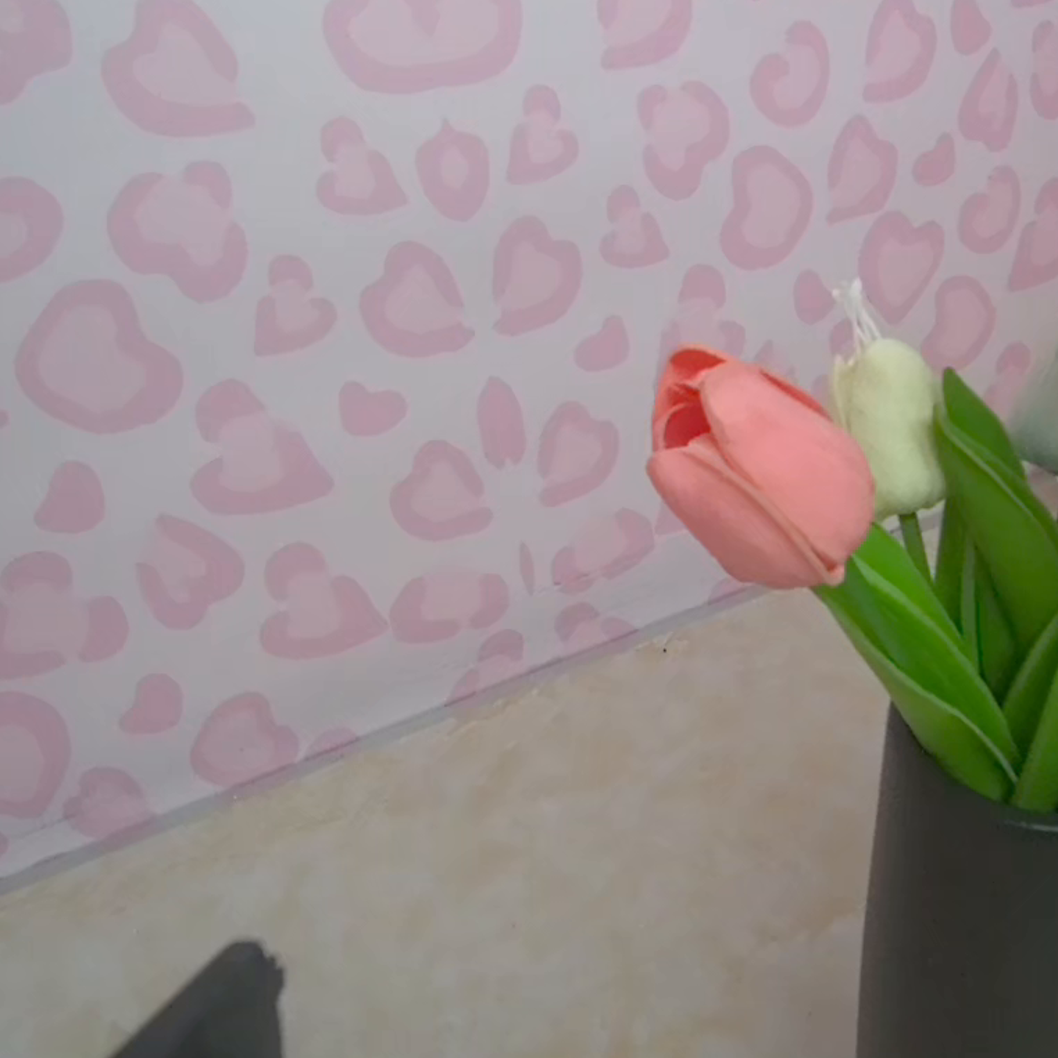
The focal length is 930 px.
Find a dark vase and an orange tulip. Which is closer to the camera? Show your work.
Dark vase: pixel (1010, 900), depth ≈ 21.3 cm
Orange tulip: pixel (760, 472), depth ≈ 15.2 cm
Depths: 15.2 < 21.3
Closer: orange tulip
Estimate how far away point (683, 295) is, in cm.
59.6
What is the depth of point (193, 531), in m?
0.514
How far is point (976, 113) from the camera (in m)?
0.647
